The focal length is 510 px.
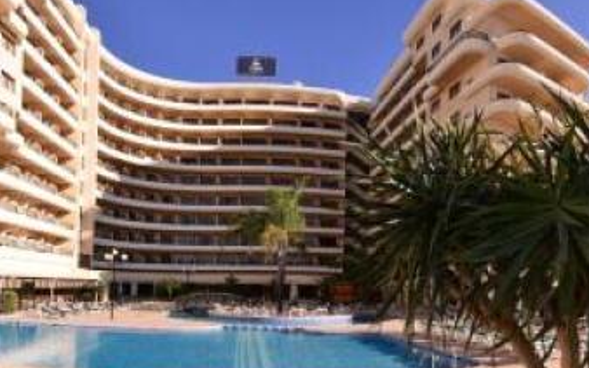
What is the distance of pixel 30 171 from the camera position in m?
41.8

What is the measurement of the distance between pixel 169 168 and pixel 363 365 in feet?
149

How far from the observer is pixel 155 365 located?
65.6 ft

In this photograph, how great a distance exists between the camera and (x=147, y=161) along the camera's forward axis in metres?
59.8

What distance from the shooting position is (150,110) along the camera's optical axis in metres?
63.9

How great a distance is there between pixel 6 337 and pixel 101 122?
33.1 meters

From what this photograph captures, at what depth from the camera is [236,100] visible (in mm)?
66875

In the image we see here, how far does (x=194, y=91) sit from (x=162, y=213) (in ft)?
53.0

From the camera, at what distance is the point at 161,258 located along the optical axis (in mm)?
59459

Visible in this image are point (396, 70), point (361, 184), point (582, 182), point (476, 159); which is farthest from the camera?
point (396, 70)

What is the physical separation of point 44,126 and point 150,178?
2027 centimetres

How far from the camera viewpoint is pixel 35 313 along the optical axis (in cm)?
3396

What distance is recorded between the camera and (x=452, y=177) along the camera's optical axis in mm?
5462

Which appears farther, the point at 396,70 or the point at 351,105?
the point at 351,105

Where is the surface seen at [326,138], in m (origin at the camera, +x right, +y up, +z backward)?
(4.23, 5.55, -65.11)

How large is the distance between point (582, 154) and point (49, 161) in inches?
1717

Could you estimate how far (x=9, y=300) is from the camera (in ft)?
110

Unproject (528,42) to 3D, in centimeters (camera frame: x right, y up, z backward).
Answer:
(1639, 973, -3561)

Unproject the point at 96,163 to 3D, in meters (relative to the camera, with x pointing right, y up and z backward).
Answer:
(-19.85, 1.91, -52.88)

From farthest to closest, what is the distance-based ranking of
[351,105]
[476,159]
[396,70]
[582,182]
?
1. [351,105]
2. [396,70]
3. [476,159]
4. [582,182]

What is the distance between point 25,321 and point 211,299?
2044cm

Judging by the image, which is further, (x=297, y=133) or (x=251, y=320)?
(x=297, y=133)
